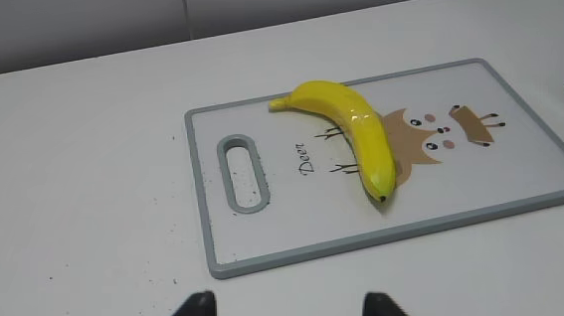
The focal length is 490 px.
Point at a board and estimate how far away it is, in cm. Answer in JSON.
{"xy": [258, 263], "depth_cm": 40.2}
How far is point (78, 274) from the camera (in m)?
0.411
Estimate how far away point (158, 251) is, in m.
0.423
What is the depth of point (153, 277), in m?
0.406
